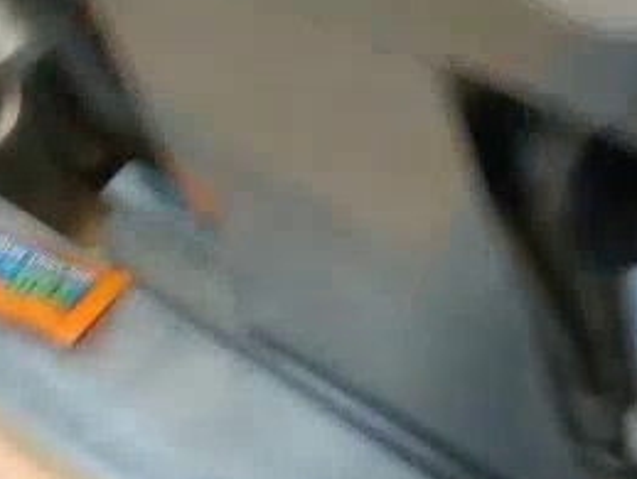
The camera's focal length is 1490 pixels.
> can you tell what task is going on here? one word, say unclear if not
Unclear
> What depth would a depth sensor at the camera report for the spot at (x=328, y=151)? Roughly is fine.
About 0.30m.
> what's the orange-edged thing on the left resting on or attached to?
It's on a light grey surface.
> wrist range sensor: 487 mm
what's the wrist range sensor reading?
The wrist range sensor reads 487 mm.
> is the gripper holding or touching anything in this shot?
I can't see it clearly holding or touching anything, the shot is too blurry.
